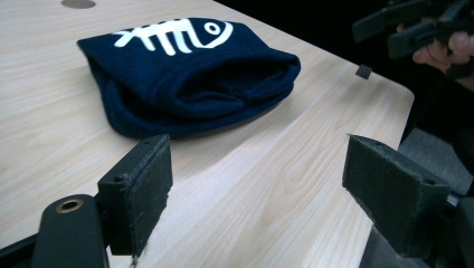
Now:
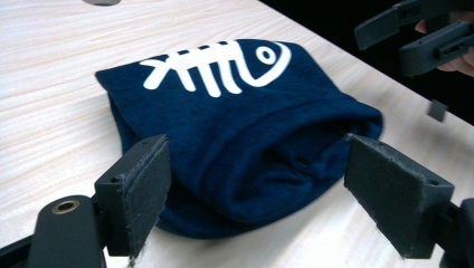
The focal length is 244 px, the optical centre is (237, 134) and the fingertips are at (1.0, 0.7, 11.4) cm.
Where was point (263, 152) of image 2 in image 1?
[201, 73]
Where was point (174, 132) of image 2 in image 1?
[137, 69]
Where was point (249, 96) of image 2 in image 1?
[197, 52]
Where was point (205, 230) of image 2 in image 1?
[161, 127]
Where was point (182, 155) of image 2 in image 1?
[144, 83]
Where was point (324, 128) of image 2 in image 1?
[257, 74]
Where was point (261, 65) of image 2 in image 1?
[208, 35]
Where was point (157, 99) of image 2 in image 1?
[124, 52]
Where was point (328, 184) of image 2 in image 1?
[258, 108]
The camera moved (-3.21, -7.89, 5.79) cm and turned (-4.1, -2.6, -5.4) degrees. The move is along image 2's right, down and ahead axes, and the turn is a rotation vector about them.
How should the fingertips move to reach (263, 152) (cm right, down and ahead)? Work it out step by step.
Same point in image 1: (201, 73)
Lens distortion: small
Without the rotation = (201, 73) rotated by (4.1, 2.6, 5.4) degrees = (218, 52)
Shift in y = 52 - 152 = -100 px
Pixels from centre = 52 - 134 = -82 px
Depth = (focal length * move down - pixels from centre * move ahead) / shift = (244 * (-7.89) - (-82) * 5.79) / (-100) = (-1925.16 - (-474.78)) / (-100) = -1450.38 / (-100) = 14.5 cm
Right of the camera = (x - centre x) * depth / focal length = (263 - 237) * 14.5 / 244 = 1.5 cm
Down from the camera = (y - centre y) * depth / focal length = (152 - 134) * 14.5 / 244 = 1.1 cm
Offset = (right, down, depth) - fingertips = (1.5, 1.1, 14.5) - (1.0, 0.7, 11.4) = (0.5, 0.4, 3.1) cm
Between the fingers? no
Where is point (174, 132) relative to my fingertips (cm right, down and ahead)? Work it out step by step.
Same point in image 1: (137, 69)
Lens distortion: small
Without the rotation = (137, 69) rotated by (4.1, 2.6, 5.4) degrees = (155, 42)
Shift in y = 42 - 132 = -90 px
Pixels from centre = 42 - 134 = -92 px
Depth = (focal length * move down - pixels from centre * move ahead) / shift = (244 * (-7.89) - (-92) * 5.79) / (-90) = (-1925.16 - (-532.68)) / (-90) = -1392.48 / (-90) = 15.5 cm
Right of the camera = (x - centre x) * depth / focal length = (174 - 237) * 15.5 / 244 = -4.0 cm
Down from the camera = (y - centre y) * depth / focal length = (132 - 134) * 15.5 / 244 = -0.1 cm
Offset = (right, down, depth) - fingertips = (-4.0, -0.1, 15.5) - (1.0, 0.7, 11.4) = (-5.0, -0.8, 4.1) cm
Between the fingers? no
